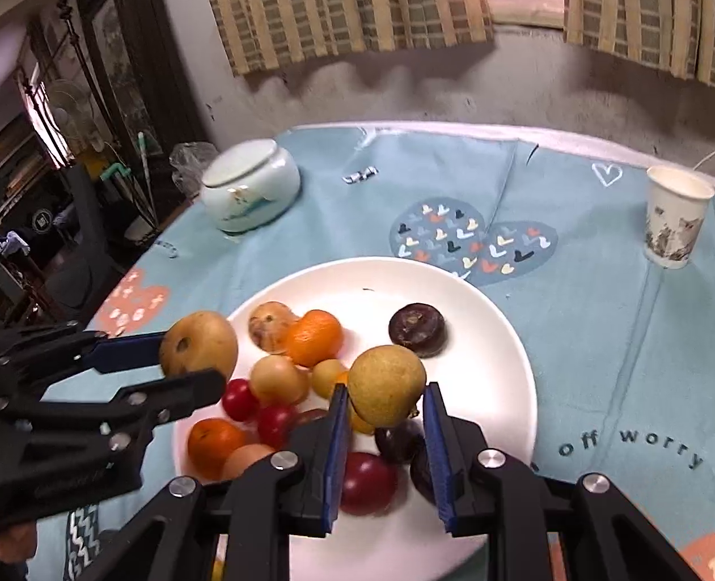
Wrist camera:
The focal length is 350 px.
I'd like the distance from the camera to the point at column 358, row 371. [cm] 11.4 cm.
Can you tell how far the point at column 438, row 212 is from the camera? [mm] 361 mm.
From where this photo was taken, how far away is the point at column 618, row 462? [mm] 154 mm.
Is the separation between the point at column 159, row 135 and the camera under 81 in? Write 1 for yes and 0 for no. 1
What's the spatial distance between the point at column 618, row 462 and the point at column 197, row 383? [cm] 24.5 cm.
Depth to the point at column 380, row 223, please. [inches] 14.6 in.
